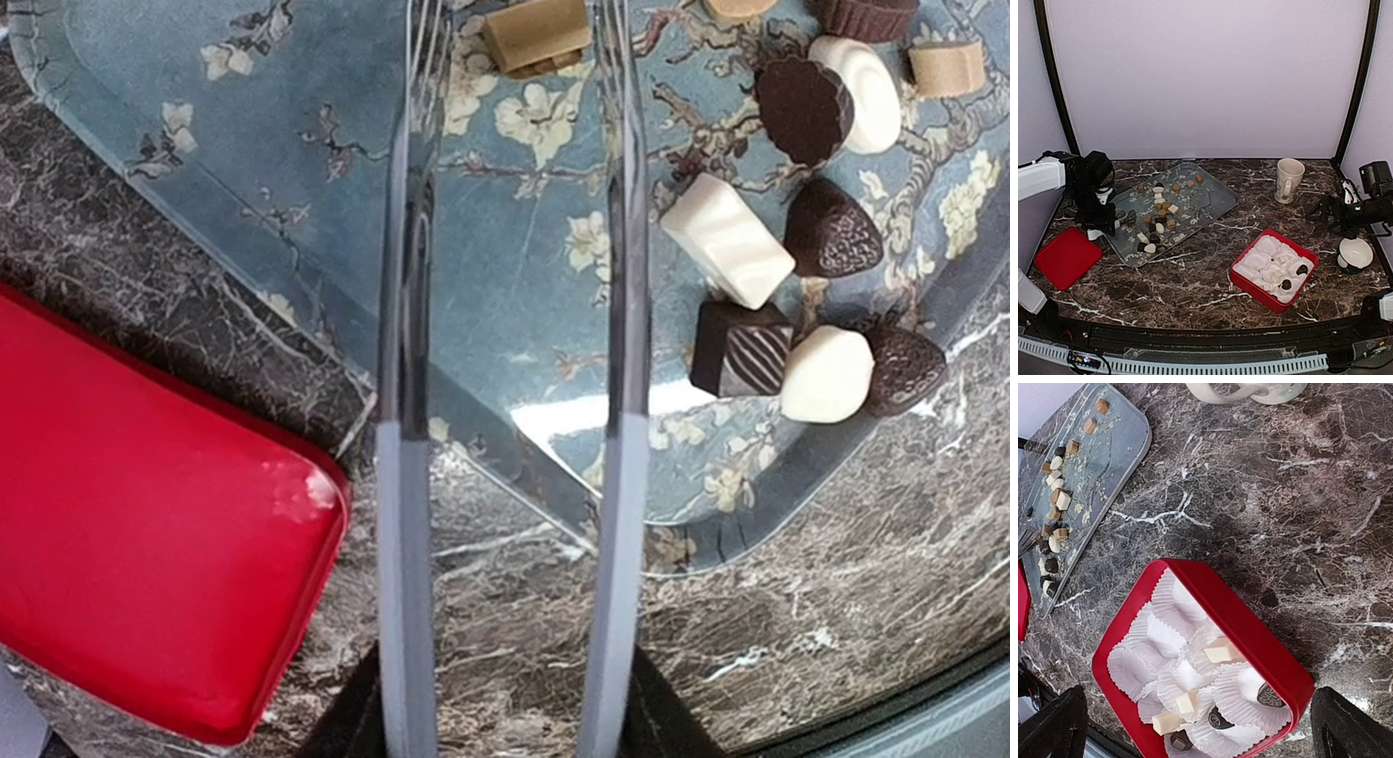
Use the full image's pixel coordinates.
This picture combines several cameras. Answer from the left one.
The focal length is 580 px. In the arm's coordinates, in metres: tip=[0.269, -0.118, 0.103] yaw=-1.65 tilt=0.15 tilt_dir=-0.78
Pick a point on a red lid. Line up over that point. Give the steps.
Red lid: at (118, 506)
Spot straight below the gripper: (477, 477)
Error right in the image ≈ -0.129 m
Error up in the image ≈ -0.021 m
Image right, in the arm's axes = (cos(yaw), sin(yaw)) = (cos(-1.65), sin(-1.65)) = (-0.079, -0.997)
Image up, in the arm's axes = (-sin(yaw), cos(yaw)) = (0.997, -0.079)
Move = error right × image right + error up × image up = -0.129 × (-0.079, -0.997) + (-0.021) × (0.997, -0.079) = (-0.011, 0.130) m
Goal = tip + move = (0.269, -0.118) + (-0.011, 0.130) = (0.258, 0.012) m
Length of the move = √((-0.011)² + 0.130²) = 0.130 m
Lined up before the move (within 0.02 m)? 0.130 ≥ 0.02, so no
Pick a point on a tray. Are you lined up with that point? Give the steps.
Tray: at (269, 152)
Spot straight below the gripper: (477, 477)
Error right in the image ≈ -0.051 m
Error up in the image ≈ 0.090 m
Image right, in the arm's axes = (cos(yaw), sin(yaw)) = (cos(-1.65), sin(-1.65)) = (-0.079, -0.997)
Image up, in the arm's axes = (-sin(yaw), cos(yaw)) = (0.997, -0.079)
Move = error right × image right + error up × image up = -0.051 × (-0.079, -0.997) + 0.090 × (0.997, -0.079) = (0.094, 0.044) m
Goal = tip + move = (0.269, -0.118) + (0.094, 0.044) = (0.363, -0.074) m
Length of the move = √(0.094² + 0.044²) = 0.104 m
Lined up (within 0.02 m)? 0.104 ≥ 0.02, so no
